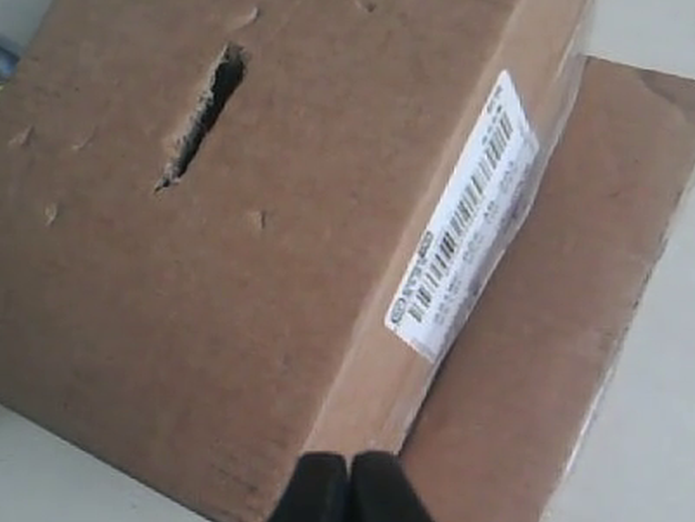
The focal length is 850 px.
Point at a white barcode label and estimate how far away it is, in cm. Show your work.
Location: (479, 198)
Opposite edges: (412, 345), (523, 110)
Span in pixels = √((523 - 412)² + (345 - 110)²) = 260 px
Actual span ≈ 7.7 cm
Distance = focal length · actual span / span in pixels = 850 · 7.7 / 260 = 25.2 cm
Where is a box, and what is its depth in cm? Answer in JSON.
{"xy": [210, 247], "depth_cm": 22.5}
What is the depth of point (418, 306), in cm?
23.8
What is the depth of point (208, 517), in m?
0.208
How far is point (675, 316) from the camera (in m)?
0.304
